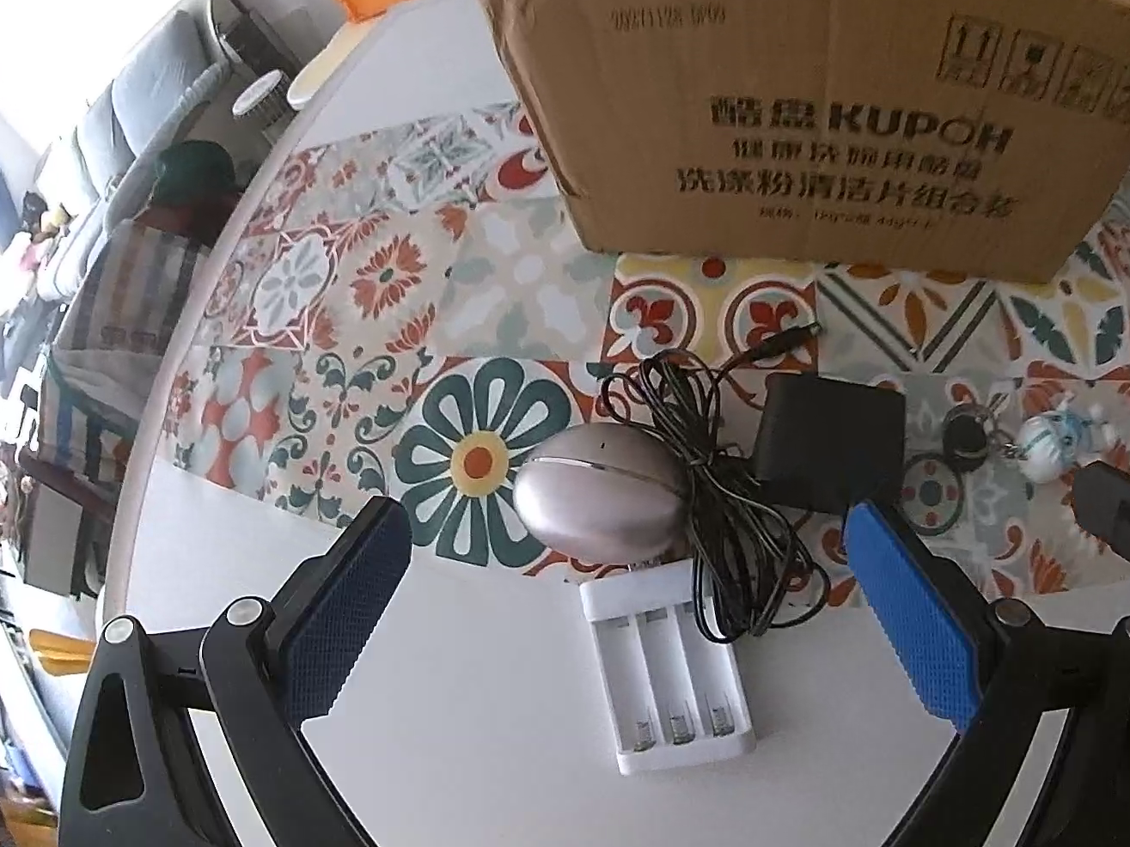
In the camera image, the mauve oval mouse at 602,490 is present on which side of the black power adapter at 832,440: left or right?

left

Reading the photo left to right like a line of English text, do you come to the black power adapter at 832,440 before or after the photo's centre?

after

